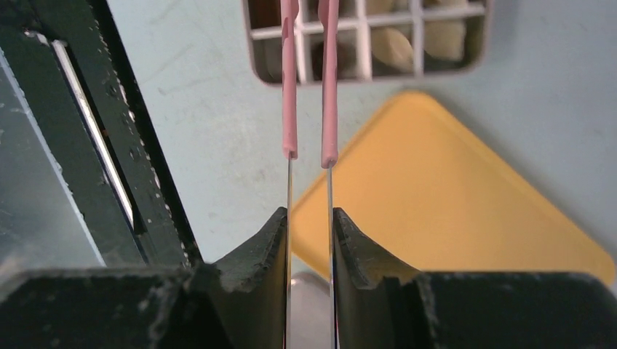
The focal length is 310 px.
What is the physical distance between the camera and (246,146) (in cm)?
33.7

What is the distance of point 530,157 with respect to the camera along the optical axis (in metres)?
0.302

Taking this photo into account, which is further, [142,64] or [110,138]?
[110,138]

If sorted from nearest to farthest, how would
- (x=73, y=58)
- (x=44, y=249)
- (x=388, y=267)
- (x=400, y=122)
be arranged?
(x=388, y=267) < (x=400, y=122) < (x=73, y=58) < (x=44, y=249)

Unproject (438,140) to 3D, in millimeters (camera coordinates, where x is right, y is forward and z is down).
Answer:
(125, 306, -34)

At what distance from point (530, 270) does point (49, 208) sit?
578 millimetres

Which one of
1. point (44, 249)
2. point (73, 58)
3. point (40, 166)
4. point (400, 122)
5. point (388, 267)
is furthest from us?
point (44, 249)

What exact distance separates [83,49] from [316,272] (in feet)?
1.143

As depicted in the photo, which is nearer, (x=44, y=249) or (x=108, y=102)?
(x=108, y=102)

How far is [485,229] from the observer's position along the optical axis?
331 mm

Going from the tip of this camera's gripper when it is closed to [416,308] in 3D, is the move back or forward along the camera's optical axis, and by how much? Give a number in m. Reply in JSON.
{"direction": "back", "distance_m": 0.110}

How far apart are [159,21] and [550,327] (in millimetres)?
364

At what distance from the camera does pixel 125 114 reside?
1.120ft

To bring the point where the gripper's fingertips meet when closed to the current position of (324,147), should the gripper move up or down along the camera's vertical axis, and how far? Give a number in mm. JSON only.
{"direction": "up", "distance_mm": 29}

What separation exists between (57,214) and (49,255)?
7.1cm

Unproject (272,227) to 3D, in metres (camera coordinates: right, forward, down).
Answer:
(-0.014, 0.115, 0.019)

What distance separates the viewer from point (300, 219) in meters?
0.356

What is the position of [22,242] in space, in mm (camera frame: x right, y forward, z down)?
(-389, 418, 91)

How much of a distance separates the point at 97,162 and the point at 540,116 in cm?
47.1

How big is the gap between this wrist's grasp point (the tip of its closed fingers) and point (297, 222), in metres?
0.212

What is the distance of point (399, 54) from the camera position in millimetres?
267

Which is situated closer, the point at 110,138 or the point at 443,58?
the point at 443,58

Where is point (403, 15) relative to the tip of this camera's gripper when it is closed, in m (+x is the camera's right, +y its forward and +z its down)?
(0.069, 0.082, -0.136)

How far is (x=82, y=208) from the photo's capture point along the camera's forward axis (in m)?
0.387

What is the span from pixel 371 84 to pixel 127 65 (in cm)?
25.4

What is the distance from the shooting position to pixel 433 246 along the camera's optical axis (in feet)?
1.136

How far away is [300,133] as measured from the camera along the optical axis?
1.065 feet
